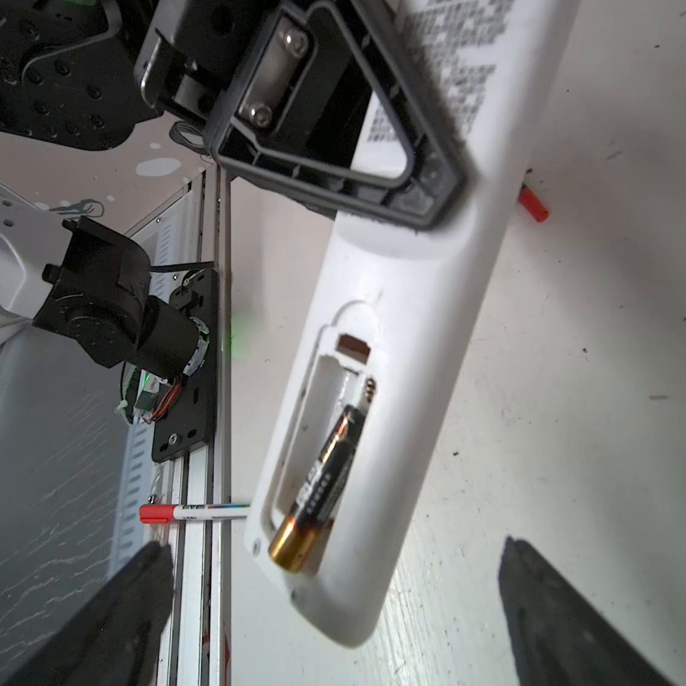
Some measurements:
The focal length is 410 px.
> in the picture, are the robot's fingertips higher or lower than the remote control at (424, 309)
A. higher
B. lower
B
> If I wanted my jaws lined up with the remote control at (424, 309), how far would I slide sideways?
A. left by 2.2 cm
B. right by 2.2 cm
B
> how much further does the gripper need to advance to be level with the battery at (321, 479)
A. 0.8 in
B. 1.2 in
A
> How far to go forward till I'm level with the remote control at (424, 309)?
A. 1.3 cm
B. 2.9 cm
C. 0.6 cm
B
